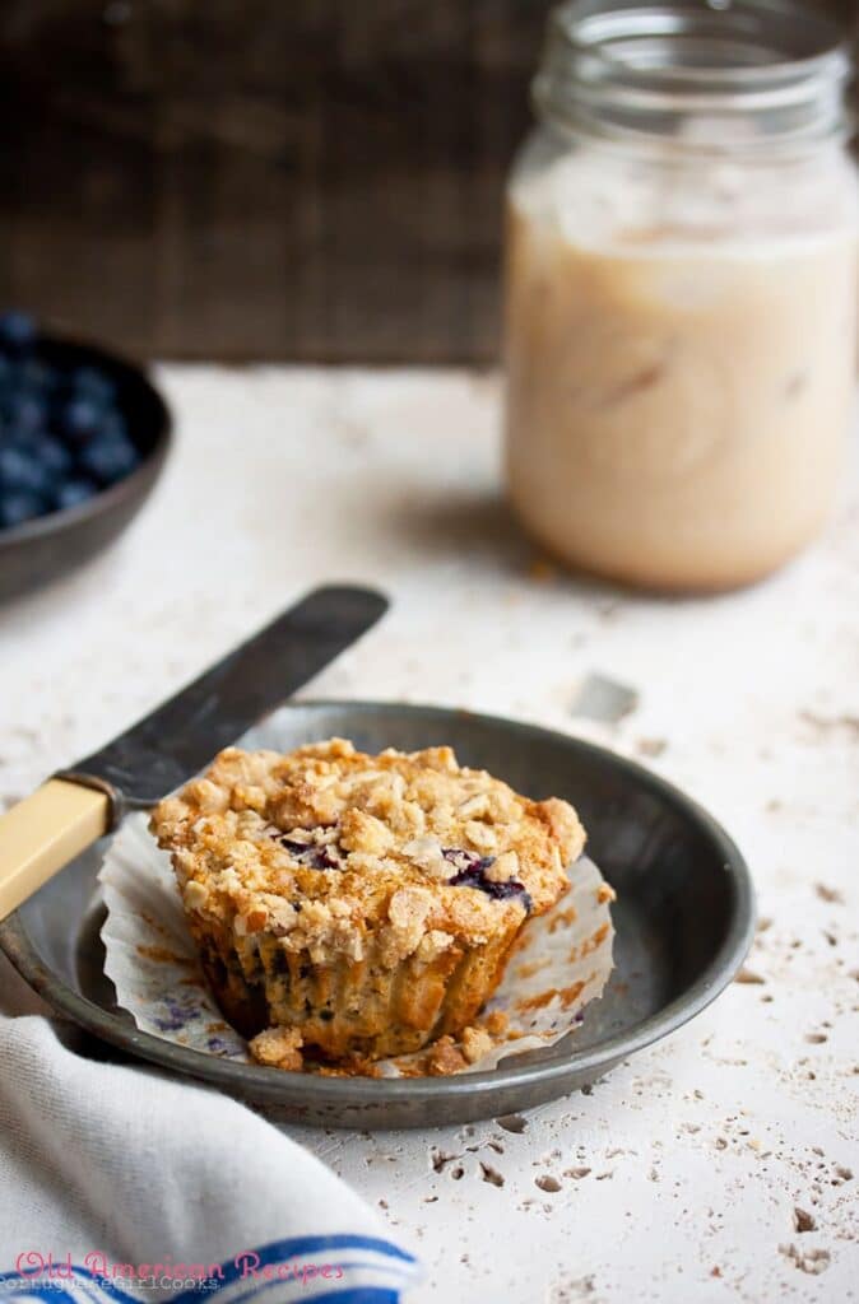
Longest visible extent of the white paper muffin liner? Round it. Spell it out. -> four inches
What's the actual width across the blueberry muffin? Round it. Spell it out. -> three inches
Let me know the depth of the white paper muffin liner. Round it. Spell it out. -> nineteen inches
What depth does the camera see the blueberry muffin at? Round it. Spell it out. -> eighteen inches
